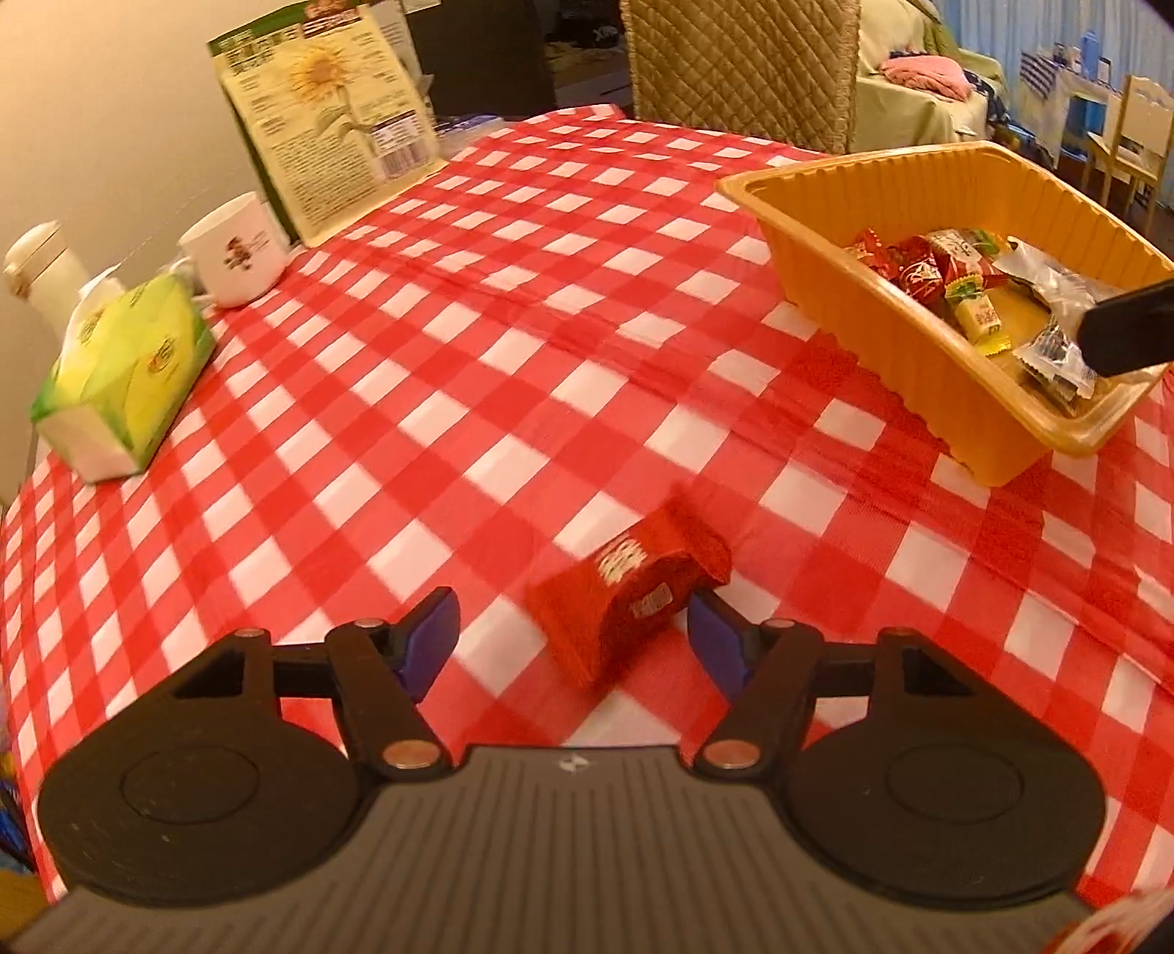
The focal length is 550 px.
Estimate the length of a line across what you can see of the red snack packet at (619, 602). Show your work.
Physical size ≈ 6.9 cm
Opposite edges: (547, 649), (723, 537)
Apparent size = √((723 - 547)² + (649 - 537)²) = 209 px
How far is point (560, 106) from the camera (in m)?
2.747
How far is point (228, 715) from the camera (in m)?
0.060
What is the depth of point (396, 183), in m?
0.499
